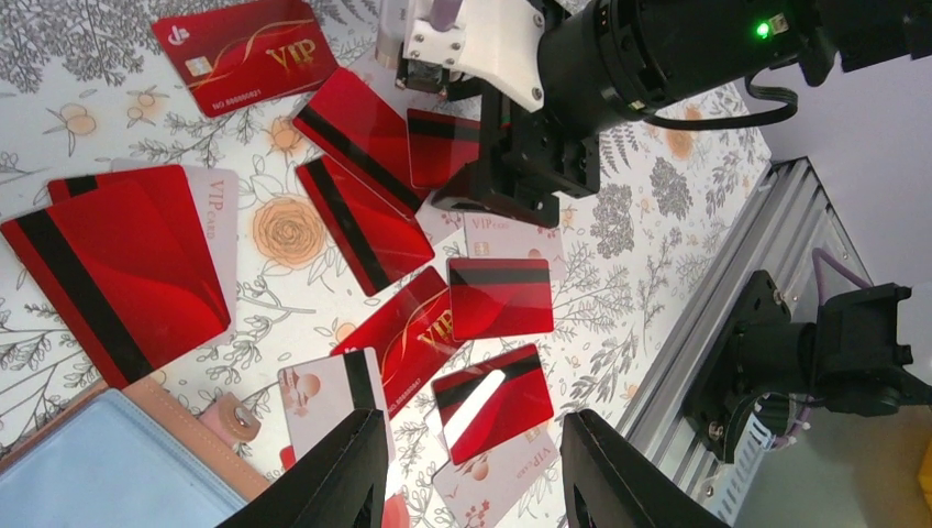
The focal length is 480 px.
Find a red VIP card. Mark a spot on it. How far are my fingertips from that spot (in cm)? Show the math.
Where the fingertips would meet: pixel (477, 435), depth ≈ 9.5 cm
Red VIP card: pixel (247, 50), depth ≈ 26.4 cm
Ahead = object depth - fingertip depth = 26.4 - 9.5 = 16.9 cm
Right of the fingertips ≈ -12.5 cm
Down from the fingertips ≈ -15.3 cm
Straight-line distance = √(ahead² + right² + down²) = √(16.9² + (-12.5)² + (-15.3)²) = 26.0 cm
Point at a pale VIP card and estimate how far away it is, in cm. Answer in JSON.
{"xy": [499, 237], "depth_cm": 33.7}
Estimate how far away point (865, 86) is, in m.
0.517
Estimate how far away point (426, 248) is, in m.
0.305
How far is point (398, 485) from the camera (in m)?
0.273
